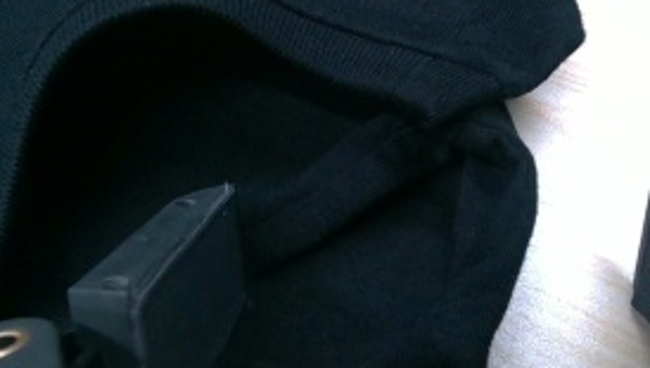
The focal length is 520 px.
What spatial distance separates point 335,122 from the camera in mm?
104

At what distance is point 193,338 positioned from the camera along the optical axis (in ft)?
0.249

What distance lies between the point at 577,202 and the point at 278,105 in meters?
0.069

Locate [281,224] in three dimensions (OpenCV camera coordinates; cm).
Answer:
(-0.8, 0.7, 9.5)

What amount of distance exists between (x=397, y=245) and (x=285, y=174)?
2.6cm

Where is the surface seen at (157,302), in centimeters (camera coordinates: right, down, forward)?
(-2.0, 1.5, 6.7)

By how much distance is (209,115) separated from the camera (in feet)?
0.361

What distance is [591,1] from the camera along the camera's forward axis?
0.448 feet

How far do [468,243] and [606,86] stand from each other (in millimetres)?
67

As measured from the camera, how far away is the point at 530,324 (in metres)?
0.098

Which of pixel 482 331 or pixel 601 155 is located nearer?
pixel 482 331

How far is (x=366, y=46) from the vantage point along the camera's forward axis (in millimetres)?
97

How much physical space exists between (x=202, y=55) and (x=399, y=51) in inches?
1.68

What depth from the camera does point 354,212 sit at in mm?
95

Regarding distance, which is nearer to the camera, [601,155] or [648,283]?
[648,283]

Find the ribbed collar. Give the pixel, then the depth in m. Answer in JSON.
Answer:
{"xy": [283, 22], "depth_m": 0.097}

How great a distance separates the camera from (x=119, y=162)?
0.356ft
